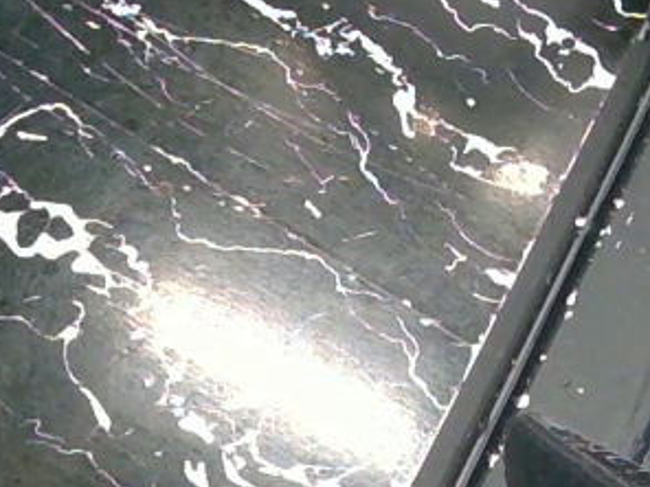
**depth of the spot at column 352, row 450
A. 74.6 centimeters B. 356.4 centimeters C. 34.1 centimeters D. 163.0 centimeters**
C. 34.1 centimeters

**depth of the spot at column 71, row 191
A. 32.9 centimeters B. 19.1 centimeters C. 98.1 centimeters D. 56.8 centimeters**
A. 32.9 centimeters

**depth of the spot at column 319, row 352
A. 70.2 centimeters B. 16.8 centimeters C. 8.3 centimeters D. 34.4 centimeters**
D. 34.4 centimeters

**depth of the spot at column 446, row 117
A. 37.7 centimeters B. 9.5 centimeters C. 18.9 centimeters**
A. 37.7 centimeters

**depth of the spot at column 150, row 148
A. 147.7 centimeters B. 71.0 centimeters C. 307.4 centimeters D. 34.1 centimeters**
D. 34.1 centimeters

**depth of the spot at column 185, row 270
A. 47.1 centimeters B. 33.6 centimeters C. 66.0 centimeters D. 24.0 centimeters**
B. 33.6 centimeters

